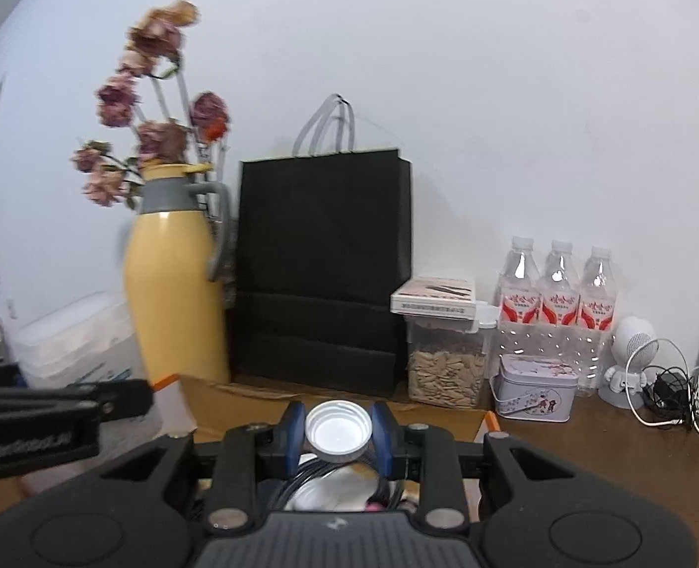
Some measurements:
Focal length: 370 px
### How far does the orange-edged box located at (x=238, y=397) lie from the point of view of this shot?
around 354 mm

### Depth estimate for the black bag located at (x=322, y=273), please.
around 505 mm

### How much farther than the white cap located at (x=337, y=430) is the point at (x=368, y=99) from the camera?
around 429 mm

### How long would a straight line from the point at (x=292, y=131) to the white cap located at (x=337, y=430) be?
around 583 mm

### At what distance from the camera does the point at (x=279, y=285) appear?
around 532 mm

### What is the distance between the camera and the point at (x=328, y=91)?
around 574 mm

